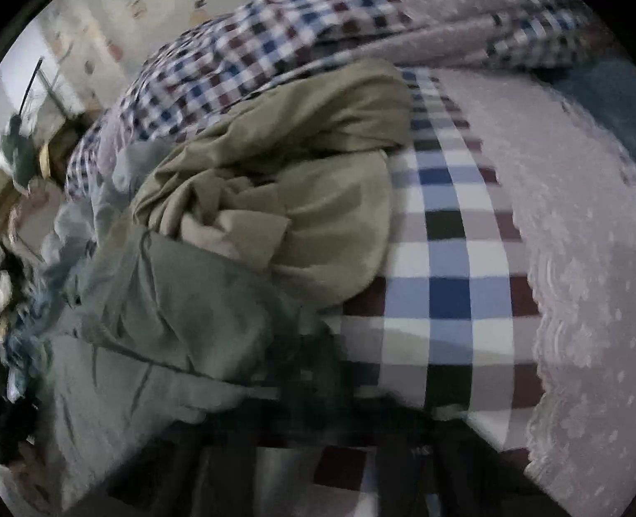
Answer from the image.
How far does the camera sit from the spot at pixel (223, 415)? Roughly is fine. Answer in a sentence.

The depth is 0.08 m.

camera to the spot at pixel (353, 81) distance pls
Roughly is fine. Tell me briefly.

Estimated at 0.17 m.

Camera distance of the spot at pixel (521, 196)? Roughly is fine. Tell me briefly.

Estimated at 0.13 m.

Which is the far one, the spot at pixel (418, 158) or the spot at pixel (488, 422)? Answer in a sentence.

The spot at pixel (418, 158) sits farther back.

